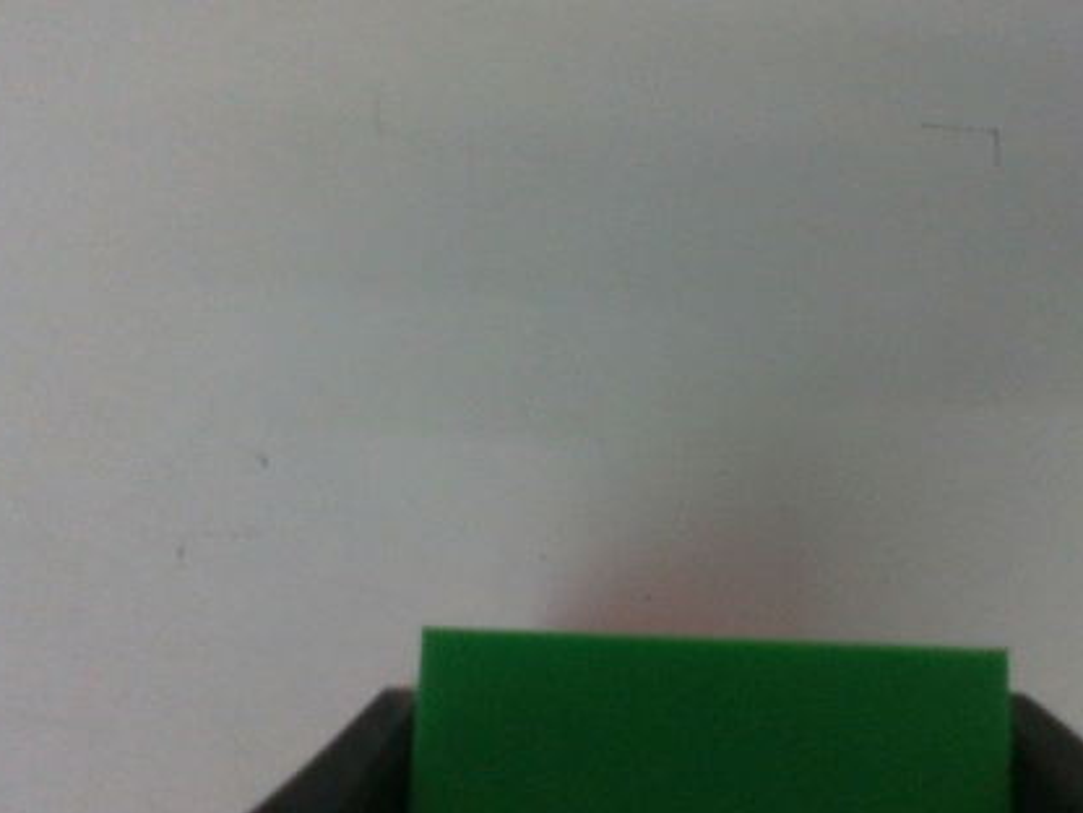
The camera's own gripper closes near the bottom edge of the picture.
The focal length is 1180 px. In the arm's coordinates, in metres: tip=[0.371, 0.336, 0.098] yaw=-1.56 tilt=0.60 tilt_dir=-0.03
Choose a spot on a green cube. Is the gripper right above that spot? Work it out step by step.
Green cube: pixel (706, 780)
Where the gripper would land: (696, 780)
Error right in the image ≈ 0.000 m
Error up in the image ≈ 0.000 m
Image right, in the arm's axes = (cos(yaw), sin(yaw)) = (cos(-1.56), sin(-1.56)) = (0.011, -1.000)
Image up, in the arm's axes = (-sin(yaw), cos(yaw)) = (1.000, 0.011)
Move = error right × image right + error up × image up = 0.000 × (0.011, -1.000) + 0.000 × (1.000, 0.011) = (0.000, 0.000) m
Goal = tip + move = (0.371, 0.336) + (0.000, 0.000) = (0.371, 0.336) m
Distance to move = √(0.000² + 0.000²) = 0.000 m
Lined up (within 0.02 m)? 0.000 < 0.02, so yes
